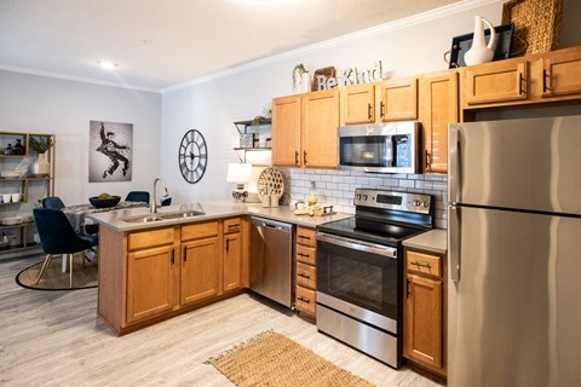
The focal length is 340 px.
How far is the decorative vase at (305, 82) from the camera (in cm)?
363.3
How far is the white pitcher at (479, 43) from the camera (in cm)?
232.4
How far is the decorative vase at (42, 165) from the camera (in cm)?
519.5
